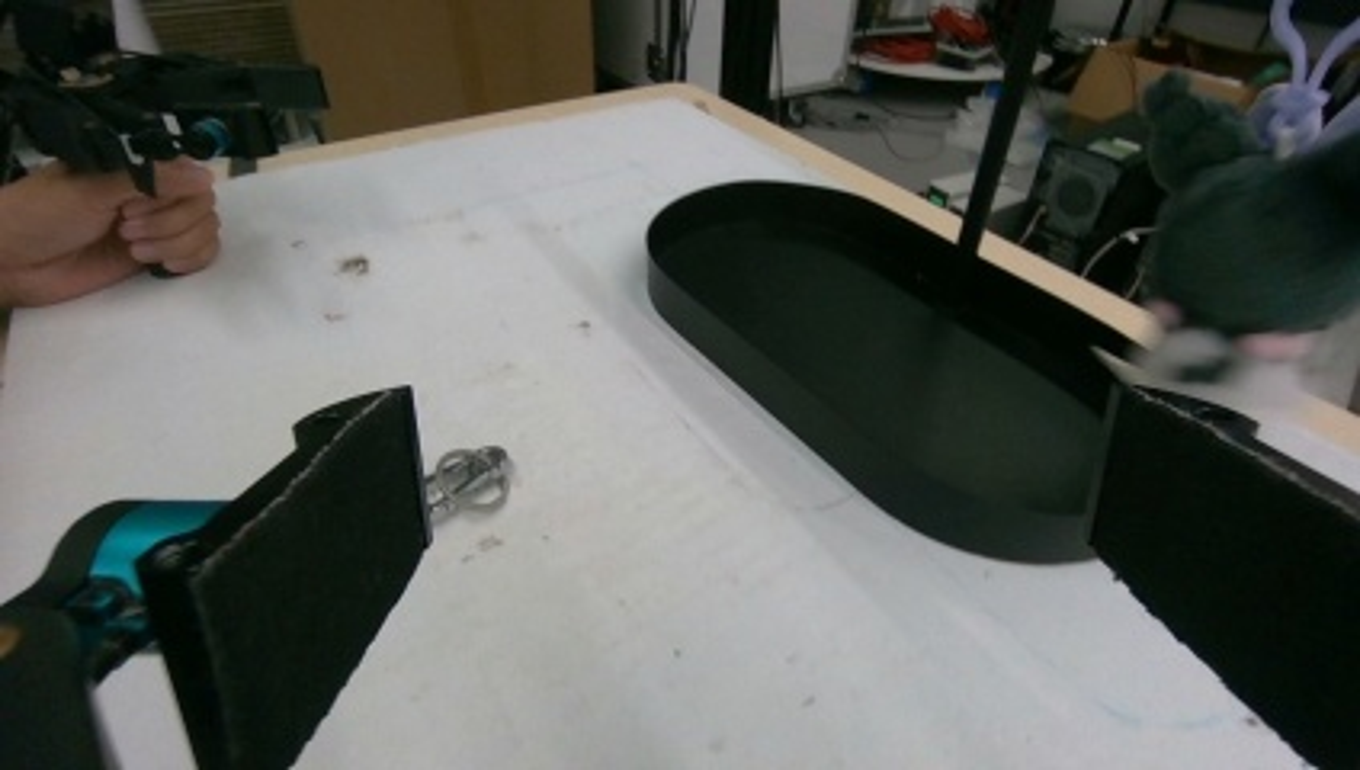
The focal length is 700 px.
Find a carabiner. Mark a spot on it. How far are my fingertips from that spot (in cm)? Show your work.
Where the fingertips would meet: pixel (734, 437), depth ≈ 11.2 cm
Carabiner: pixel (469, 479), depth ≈ 27.8 cm
Forward = object depth − fingertip depth = 27.8 − 11.2 = 16.6 cm
Right of the fingertips ≈ -9.2 cm
Down from the fingertips ≈ 2.9 cm
Total distance = √(forward² + right² + down²) = √(16.6² + (-9.2)² + 2.9²) = 19.2 cm
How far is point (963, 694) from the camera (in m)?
0.22
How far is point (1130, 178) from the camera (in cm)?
135.0
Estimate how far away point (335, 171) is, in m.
0.52
